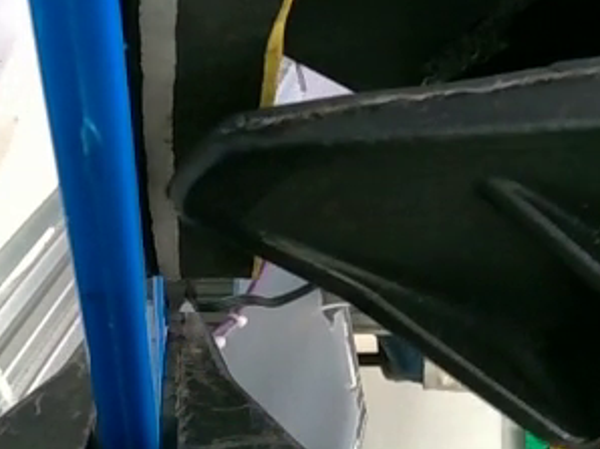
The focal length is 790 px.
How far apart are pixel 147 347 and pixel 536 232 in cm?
5.1

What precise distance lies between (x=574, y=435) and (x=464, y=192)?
0.178ft

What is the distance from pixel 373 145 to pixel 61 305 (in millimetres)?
317

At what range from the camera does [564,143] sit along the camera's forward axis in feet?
0.292

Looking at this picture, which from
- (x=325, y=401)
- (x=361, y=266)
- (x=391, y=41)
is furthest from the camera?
(x=325, y=401)

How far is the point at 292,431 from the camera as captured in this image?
0.739 metres

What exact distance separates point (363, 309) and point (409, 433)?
278.9 centimetres

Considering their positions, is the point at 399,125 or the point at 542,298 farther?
the point at 542,298

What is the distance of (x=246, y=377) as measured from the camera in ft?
2.040

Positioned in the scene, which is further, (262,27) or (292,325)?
(292,325)

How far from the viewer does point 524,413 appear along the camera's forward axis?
12.5cm

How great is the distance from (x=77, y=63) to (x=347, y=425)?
940mm

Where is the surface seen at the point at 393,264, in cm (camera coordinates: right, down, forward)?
(1.1, 0.5, 10.2)

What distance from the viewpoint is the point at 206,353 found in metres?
0.118

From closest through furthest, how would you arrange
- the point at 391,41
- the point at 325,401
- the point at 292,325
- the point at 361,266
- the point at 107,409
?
1. the point at 107,409
2. the point at 361,266
3. the point at 391,41
4. the point at 292,325
5. the point at 325,401

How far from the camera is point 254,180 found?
0.085 metres

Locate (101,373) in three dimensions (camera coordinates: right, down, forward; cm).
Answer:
(-1.9, 1.4, 7.4)

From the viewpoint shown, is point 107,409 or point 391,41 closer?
point 107,409

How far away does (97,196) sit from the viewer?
64 mm

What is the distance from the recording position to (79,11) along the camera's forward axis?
0.056 meters

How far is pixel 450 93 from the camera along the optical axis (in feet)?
0.297

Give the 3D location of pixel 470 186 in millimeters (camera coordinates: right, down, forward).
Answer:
(19, -4, 92)

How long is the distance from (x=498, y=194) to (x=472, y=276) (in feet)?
0.059
